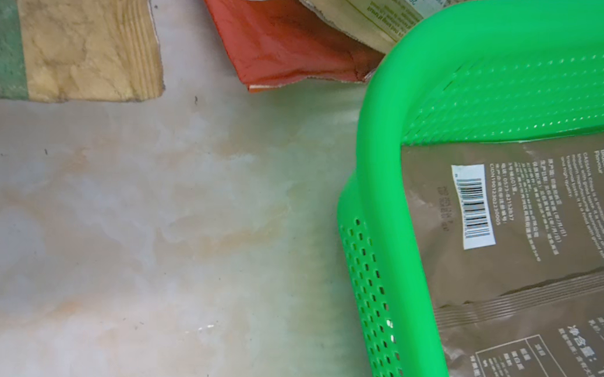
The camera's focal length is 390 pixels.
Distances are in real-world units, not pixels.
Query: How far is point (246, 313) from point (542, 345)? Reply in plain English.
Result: It's about 175 millimetres.
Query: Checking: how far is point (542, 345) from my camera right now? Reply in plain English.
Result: Around 250 millimetres.
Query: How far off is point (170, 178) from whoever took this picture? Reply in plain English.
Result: Point (170, 178) sits about 207 millimetres away.
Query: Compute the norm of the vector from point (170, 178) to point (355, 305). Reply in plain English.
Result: My estimate is 129 millimetres.
